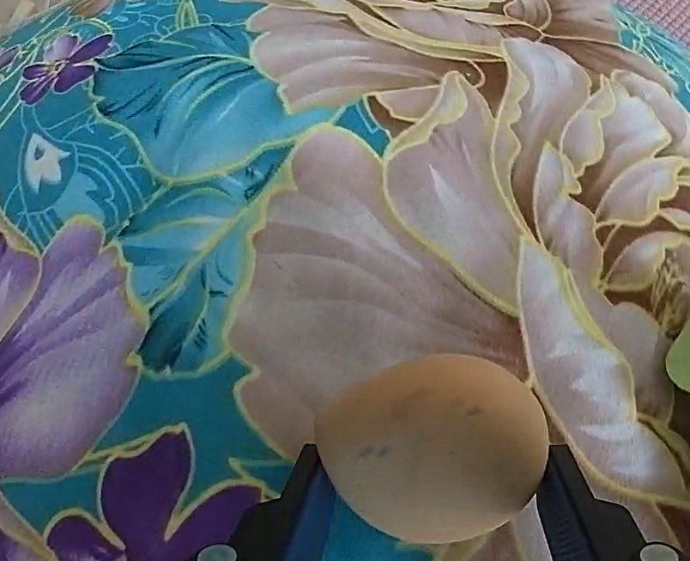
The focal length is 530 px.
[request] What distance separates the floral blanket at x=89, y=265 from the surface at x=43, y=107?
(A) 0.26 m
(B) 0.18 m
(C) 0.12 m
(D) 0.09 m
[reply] (D)
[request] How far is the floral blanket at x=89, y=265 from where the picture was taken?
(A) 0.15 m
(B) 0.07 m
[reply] (A)
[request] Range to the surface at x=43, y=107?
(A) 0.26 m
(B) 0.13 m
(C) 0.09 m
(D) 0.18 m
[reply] (D)
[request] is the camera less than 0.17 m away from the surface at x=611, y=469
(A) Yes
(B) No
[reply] (A)
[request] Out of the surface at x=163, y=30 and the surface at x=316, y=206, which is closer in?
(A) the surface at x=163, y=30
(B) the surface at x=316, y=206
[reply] (B)
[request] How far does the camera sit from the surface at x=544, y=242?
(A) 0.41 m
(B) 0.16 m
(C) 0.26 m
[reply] (B)
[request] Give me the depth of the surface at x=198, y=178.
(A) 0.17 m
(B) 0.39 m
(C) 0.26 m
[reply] (A)
